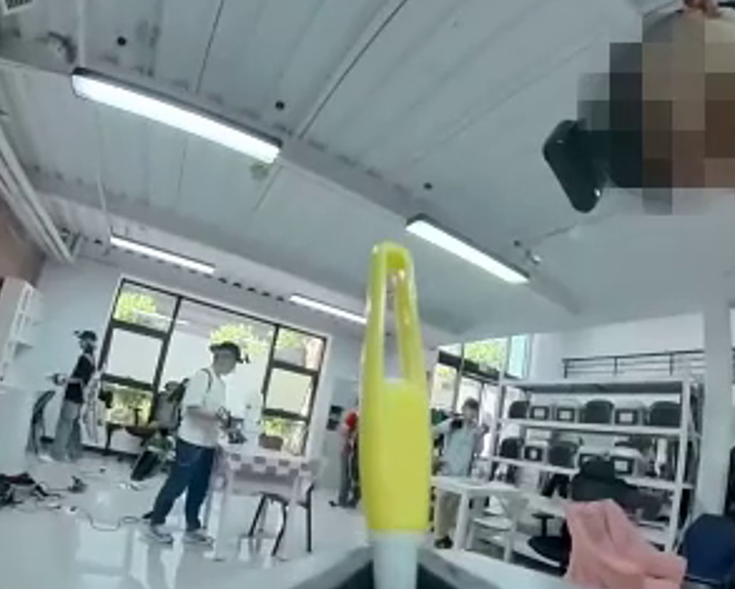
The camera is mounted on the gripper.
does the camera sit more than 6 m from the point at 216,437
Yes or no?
no
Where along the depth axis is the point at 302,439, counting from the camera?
Estimated at 5.51 m.
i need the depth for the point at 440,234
Around 2.72 m.
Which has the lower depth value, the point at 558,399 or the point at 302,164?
The point at 302,164 is closest.
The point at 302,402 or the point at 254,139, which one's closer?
The point at 254,139 is closest.
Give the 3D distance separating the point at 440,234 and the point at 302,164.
About 1.08 m apart.
